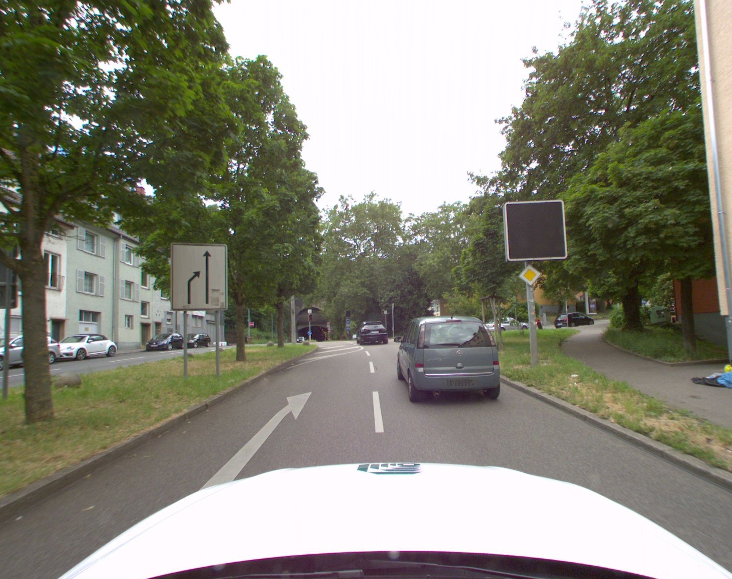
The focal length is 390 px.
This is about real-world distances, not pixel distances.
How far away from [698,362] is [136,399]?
1244 cm

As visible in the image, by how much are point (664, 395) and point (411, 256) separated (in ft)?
153

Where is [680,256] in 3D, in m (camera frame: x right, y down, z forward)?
(7.69, -0.78, 9.12)

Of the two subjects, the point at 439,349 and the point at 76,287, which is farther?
the point at 76,287

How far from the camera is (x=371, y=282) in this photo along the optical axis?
50.3 metres

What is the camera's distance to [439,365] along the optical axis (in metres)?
6.22

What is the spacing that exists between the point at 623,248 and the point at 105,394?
41.1 ft

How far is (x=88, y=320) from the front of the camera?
2938 centimetres

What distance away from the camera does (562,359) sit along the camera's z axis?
1057cm

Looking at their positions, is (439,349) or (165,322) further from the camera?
(165,322)

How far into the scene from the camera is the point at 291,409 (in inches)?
266

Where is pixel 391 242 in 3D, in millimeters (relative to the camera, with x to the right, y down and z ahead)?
(3661, -6300, 53204)

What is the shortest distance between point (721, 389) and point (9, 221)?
38.8 ft

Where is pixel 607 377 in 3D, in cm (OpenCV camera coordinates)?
(537, 193, 820)

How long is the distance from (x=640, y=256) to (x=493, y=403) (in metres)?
6.01

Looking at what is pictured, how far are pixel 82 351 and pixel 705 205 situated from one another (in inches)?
1100

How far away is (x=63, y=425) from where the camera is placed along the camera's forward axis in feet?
17.6

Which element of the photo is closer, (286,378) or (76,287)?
(286,378)

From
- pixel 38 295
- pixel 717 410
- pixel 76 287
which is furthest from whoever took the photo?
pixel 76 287

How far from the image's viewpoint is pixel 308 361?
15.3 metres

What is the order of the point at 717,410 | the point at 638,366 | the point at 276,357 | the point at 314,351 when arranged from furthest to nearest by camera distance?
the point at 314,351 → the point at 276,357 → the point at 638,366 → the point at 717,410

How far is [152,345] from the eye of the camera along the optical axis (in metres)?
31.0

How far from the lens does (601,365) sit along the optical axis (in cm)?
998
